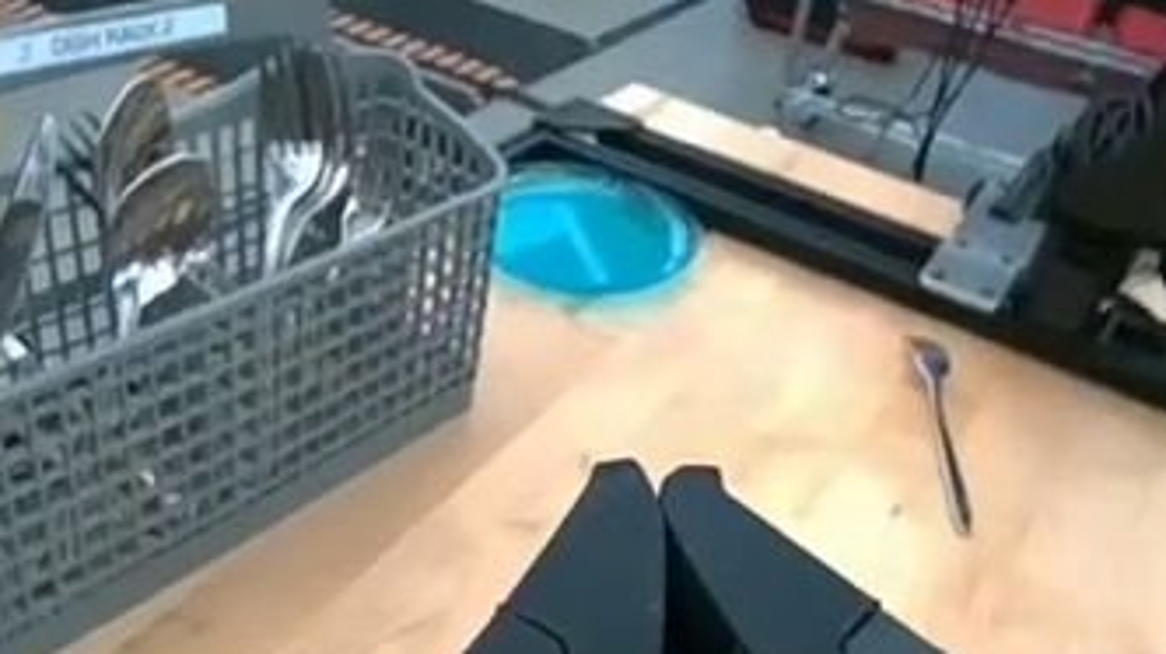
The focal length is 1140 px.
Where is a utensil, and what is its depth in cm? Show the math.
Pixel: (169, 204)
Endpoints: (110, 229), (197, 257)
Size in the image = √((197 − 110)² + (257 − 229)²) = 91 px
True size ≈ 3.5 cm
Distance from the camera = focal length × true size ÷ size in the image = 1140 × 3.5 ÷ 91 = 43.8 cm
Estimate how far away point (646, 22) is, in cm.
329.4
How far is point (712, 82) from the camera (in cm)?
299.1
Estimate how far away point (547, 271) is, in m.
0.69
